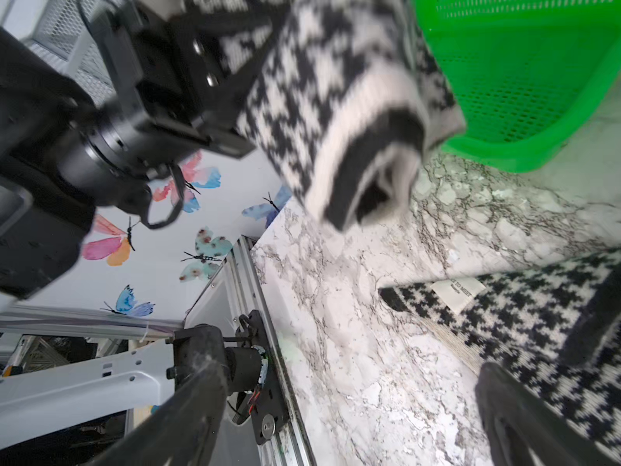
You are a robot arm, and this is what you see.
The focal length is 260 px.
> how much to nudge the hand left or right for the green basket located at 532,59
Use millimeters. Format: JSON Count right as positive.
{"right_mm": 241}
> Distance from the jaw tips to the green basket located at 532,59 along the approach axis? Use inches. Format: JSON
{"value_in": 13}
